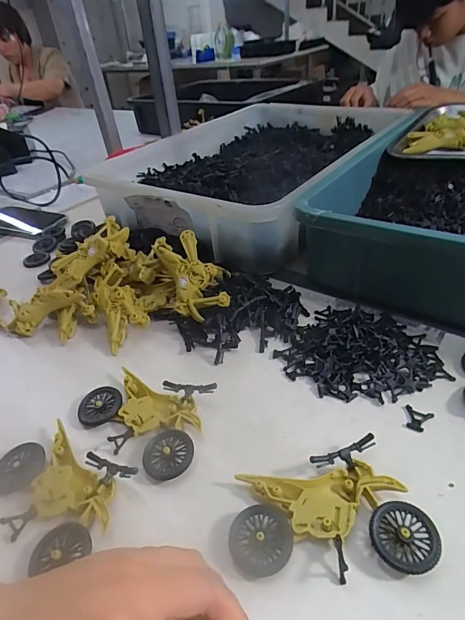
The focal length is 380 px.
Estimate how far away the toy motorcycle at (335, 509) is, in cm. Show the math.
Edges: (228, 533), (439, 533)
Physical size: about 13.1 cm
Size in pixels = 439 - 228 = 211 px
Depth = focal length * physical size / size in pixels = 380 * 13.1 / 211 = 23.6 cm
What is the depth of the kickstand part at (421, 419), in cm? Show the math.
Edges: (404, 407), (433, 417)
Physical size: about 2.4 cm
Size in pixels = sqrt((433 - 404)^2 + (417 - 407)^2) = 31 px
Depth = focal length * physical size / size in pixels = 380 * 2.4 / 31 = 29.4 cm
